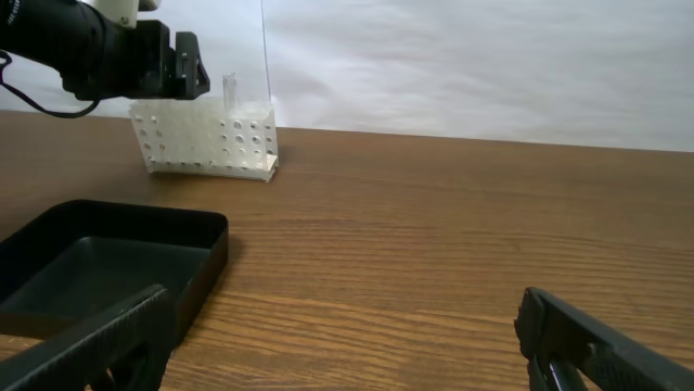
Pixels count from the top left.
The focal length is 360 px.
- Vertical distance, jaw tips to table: 16.8 cm
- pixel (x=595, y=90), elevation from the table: 9.1 cm
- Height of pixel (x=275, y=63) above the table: 11.0 cm
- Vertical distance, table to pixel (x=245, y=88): 6.8 cm
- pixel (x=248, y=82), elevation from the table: 7.7 cm
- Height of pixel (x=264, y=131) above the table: 7.3 cm
